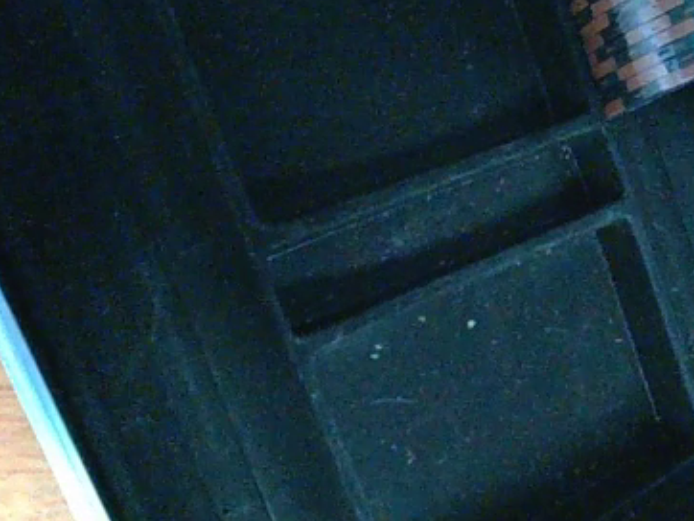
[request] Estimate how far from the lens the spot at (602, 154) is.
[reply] About 0.198 m from the camera.
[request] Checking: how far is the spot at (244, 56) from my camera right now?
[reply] Somewhere near 0.176 m.
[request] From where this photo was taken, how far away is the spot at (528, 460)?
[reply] 0.189 m.
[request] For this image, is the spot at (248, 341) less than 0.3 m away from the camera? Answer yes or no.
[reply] Yes
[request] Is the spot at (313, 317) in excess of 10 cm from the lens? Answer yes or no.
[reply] Yes
